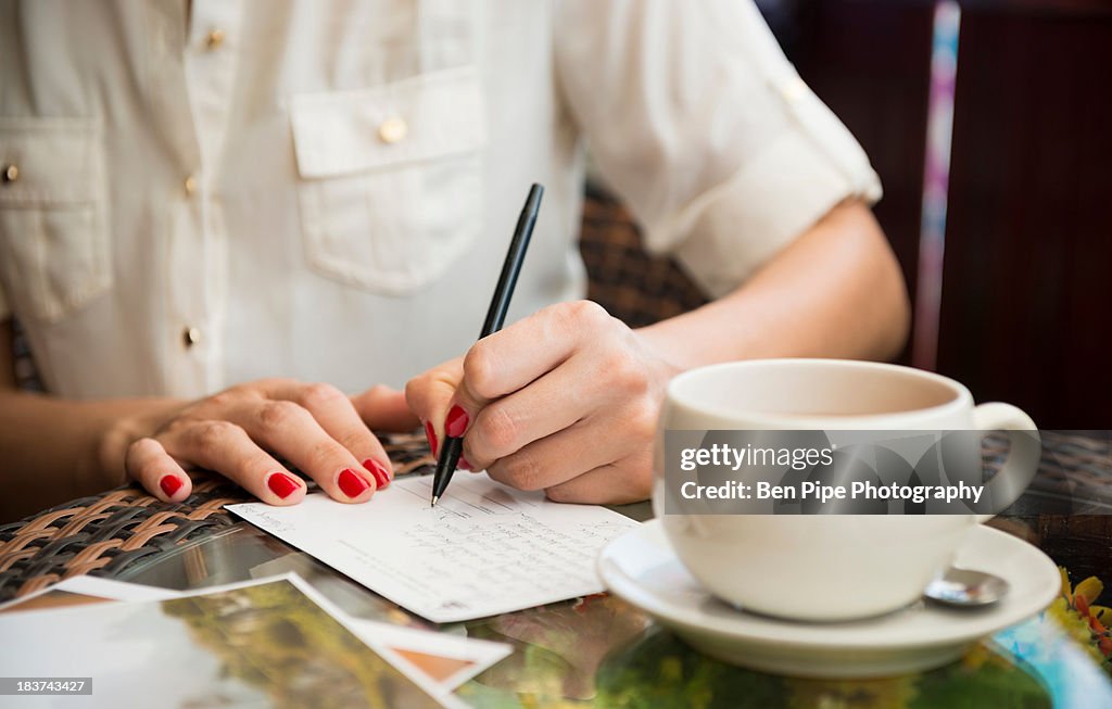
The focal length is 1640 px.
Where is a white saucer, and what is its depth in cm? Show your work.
Position in the image: (838, 641)
Opposite edges: (608, 586), (1049, 604)
Span in pixels = sqrt((1049 - 608)^2 + (604 - 586)^2) = 441 px
Actual span ≈ 14.0 cm
Depth = focal length * actual span / span in pixels = 1640 * 14.0 / 441 = 52.1 cm
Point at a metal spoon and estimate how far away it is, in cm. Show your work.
Position in the image: (967, 587)
Opposite edges: (923, 592), (1007, 587)
Span in pixels = sqrt((1007 - 923)^2 + (592 - 587)^2) = 84 px
Actual span ≈ 2.8 cm
Depth = focal length * actual span / span in pixels = 1640 * 2.8 / 84 = 54.7 cm
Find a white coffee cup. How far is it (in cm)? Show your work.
Position in the image: (823, 542)
Opposite edges: (659, 516), (1036, 442)
Span in pixels = sqrt((1036 - 659)^2 + (516 - 442)^2) = 384 px
Actual span ≈ 12.2 cm
Depth = focal length * actual span / span in pixels = 1640 * 12.2 / 384 = 52.1 cm
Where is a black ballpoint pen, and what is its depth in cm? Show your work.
Position in the image: (493, 321)
Opposite edges: (432, 504), (540, 186)
Span in pixels = sqrt((540 - 432)^2 + (504 - 186)^2) = 336 px
Actual span ≈ 15.7 cm
Depth = focal length * actual span / span in pixels = 1640 * 15.7 / 336 = 76.6 cm
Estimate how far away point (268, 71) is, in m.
1.040
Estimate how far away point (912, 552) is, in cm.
51.3
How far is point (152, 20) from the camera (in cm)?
103.4
